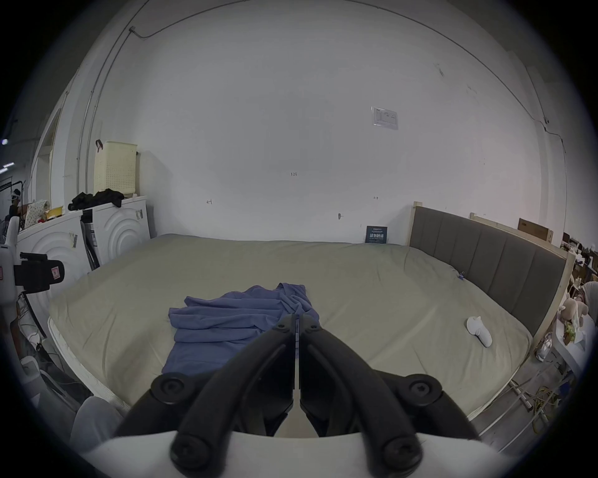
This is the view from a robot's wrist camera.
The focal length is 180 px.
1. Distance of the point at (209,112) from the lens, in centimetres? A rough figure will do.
102
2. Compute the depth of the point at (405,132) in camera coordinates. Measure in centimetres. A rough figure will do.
105
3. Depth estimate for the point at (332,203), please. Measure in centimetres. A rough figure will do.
122
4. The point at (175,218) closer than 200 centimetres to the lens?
yes
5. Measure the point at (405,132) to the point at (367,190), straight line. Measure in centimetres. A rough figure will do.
61
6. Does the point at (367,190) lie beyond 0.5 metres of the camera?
yes
